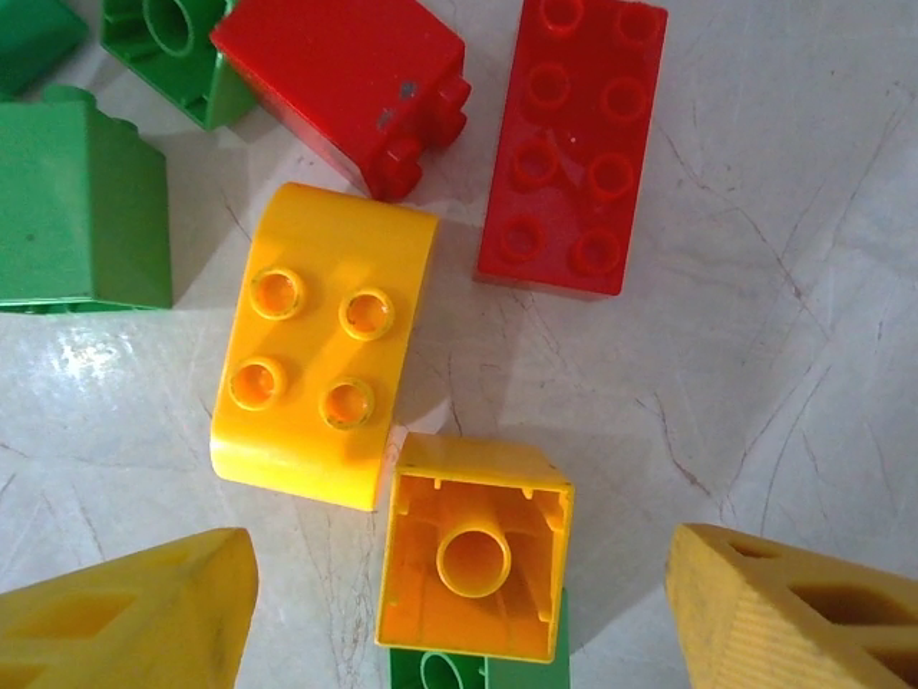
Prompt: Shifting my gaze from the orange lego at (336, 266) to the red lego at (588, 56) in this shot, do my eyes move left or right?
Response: right

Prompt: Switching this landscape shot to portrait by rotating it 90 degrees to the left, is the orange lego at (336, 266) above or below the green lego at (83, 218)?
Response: above

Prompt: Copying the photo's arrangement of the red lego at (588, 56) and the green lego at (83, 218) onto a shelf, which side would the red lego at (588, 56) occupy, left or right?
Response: right

